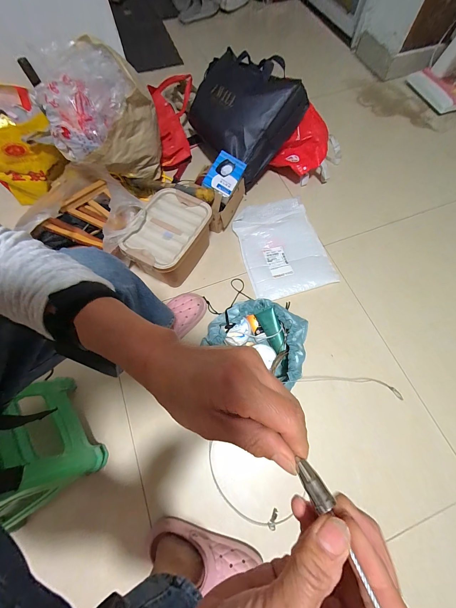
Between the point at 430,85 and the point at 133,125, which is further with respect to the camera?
the point at 430,85

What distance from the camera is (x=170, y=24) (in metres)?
1.54

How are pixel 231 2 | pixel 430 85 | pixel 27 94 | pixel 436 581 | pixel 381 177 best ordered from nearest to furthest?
pixel 436 581
pixel 27 94
pixel 381 177
pixel 430 85
pixel 231 2

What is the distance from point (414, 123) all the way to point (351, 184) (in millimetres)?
516

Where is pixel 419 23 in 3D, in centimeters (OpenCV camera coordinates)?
(85.4, -125.2, 110.7)

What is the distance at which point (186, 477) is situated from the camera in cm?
64.2

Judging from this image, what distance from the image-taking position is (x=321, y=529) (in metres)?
0.14

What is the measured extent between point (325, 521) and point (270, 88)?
1.08m

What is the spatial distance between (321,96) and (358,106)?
0.18 meters

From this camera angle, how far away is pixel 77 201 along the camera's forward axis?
808 millimetres

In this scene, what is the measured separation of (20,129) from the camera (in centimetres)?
70.6

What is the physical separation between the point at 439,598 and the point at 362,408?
44.3 centimetres

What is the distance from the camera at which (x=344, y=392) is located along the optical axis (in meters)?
0.73

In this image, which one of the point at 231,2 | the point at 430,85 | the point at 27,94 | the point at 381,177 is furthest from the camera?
the point at 231,2

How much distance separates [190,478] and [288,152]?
1.15m

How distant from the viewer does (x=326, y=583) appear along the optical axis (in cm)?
12.4

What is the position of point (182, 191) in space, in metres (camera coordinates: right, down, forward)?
(-0.147, -0.362, 0.797)

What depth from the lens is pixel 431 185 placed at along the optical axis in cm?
102.4

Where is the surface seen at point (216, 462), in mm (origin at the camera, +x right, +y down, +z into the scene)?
(-31, 418, 654)

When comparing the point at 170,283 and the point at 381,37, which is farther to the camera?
the point at 381,37

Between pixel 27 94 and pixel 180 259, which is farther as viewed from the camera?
pixel 27 94

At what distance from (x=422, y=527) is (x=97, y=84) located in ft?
4.80

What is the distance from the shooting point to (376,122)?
1151mm
